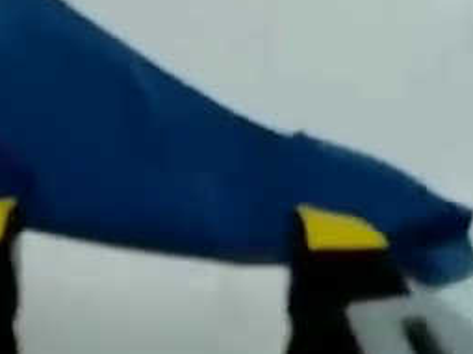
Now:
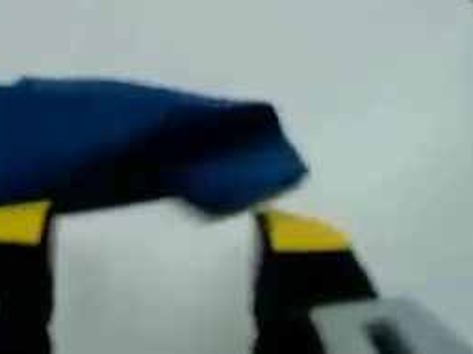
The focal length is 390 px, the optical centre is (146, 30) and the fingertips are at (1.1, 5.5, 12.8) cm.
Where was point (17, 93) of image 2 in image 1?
[292, 146]
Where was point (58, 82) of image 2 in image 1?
[335, 148]
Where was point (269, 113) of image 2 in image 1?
[468, 216]
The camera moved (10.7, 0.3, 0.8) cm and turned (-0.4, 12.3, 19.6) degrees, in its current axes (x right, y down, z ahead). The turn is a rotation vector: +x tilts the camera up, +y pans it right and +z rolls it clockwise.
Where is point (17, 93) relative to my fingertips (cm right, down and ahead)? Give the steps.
Match in image 1: (292, 146)
Lens distortion: too large to triangulate
Estimated depth ≈ 17.5 cm
Right of the camera ≈ -6.1 cm
Down from the camera ≈ 3.0 cm
Offset = (right, down, depth) − fingertips = (-6.1, 3.0, 17.5) − (1.1, 5.5, 12.8) = (-7.2, -2.5, 4.7) cm
Is that point where the fingertips would close? no
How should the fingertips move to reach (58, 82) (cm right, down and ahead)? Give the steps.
Match in image 1: (335, 148)
Lens distortion: too large to triangulate
Estimated depth ≈ 17.3 cm
Right of the camera = (x − centre x) × depth ÷ focal length = (58 − 146) × 17.3 ÷ 390 = -3.9 cm
Down from the camera = (y − centre y) × depth ÷ focal length = (82 − 30) × 17.3 ÷ 390 = 2.3 cm
Offset = (right, down, depth) − fingertips = (-3.9, 2.3, 17.3) − (1.1, 5.5, 12.8) = (-5.0, -3.2, 4.5) cm
Is that point where the fingertips would close? no
